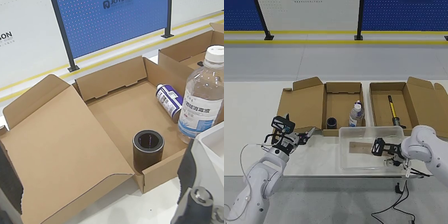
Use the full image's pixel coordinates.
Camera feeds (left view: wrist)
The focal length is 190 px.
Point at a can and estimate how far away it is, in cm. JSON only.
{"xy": [168, 98], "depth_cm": 42.1}
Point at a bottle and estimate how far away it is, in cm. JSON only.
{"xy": [204, 98], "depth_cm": 29.0}
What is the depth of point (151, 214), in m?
0.30
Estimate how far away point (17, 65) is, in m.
2.27
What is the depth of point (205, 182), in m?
0.09
